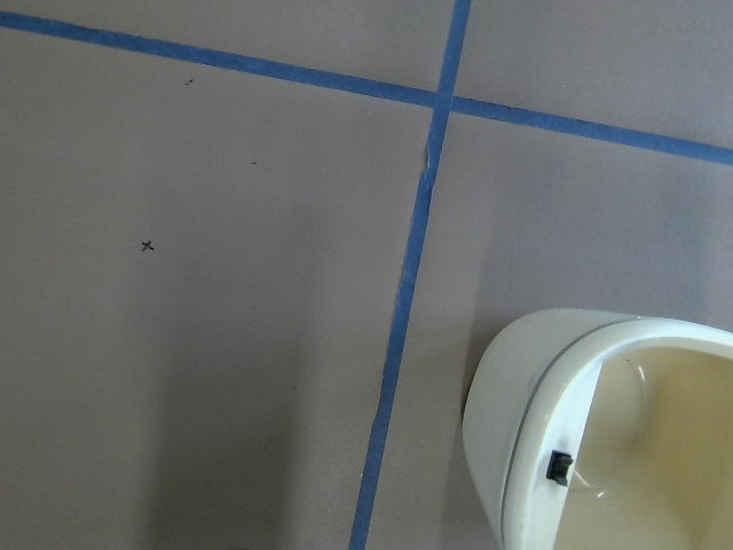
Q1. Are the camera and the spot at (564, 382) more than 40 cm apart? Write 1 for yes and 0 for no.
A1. 0

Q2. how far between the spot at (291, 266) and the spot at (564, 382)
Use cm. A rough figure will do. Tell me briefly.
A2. Estimated: 19 cm.

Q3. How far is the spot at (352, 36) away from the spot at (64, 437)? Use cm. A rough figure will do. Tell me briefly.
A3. Around 31 cm.

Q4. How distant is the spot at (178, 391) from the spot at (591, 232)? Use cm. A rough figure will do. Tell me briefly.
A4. Looks like 28 cm.

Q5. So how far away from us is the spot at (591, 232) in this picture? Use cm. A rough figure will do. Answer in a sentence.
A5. It's 34 cm away.

